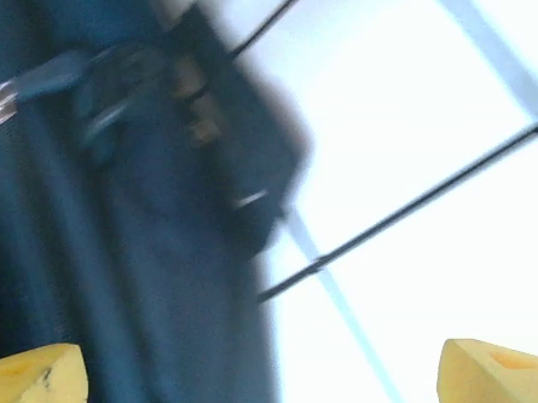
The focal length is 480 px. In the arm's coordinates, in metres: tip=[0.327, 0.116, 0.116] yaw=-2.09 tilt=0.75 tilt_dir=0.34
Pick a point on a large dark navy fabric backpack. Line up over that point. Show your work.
Large dark navy fabric backpack: pixel (82, 208)
Spot straight below the gripper: (421, 278)
Offset right in the picture ≈ -0.101 m
Offset up in the picture ≈ 0.029 m
Picture right, in the arm's axes = (cos(yaw), sin(yaw)) = (cos(-2.09), sin(-2.09)) = (-0.496, -0.868)
Picture up, in the arm's axes = (-sin(yaw), cos(yaw)) = (0.868, -0.496)
Move = offset right × picture right + offset up × picture up = -0.101 × (-0.496, -0.868) + 0.029 × (0.868, -0.496) = (0.075, 0.073) m
New position = tip + move = (0.327, 0.116) + (0.075, 0.073) = (0.402, 0.189) m
Distance to move = √(0.075² + 0.073²) = 0.105 m
Lined up to begin with (within 0.02 m)? 0.105 ≥ 0.02, so no
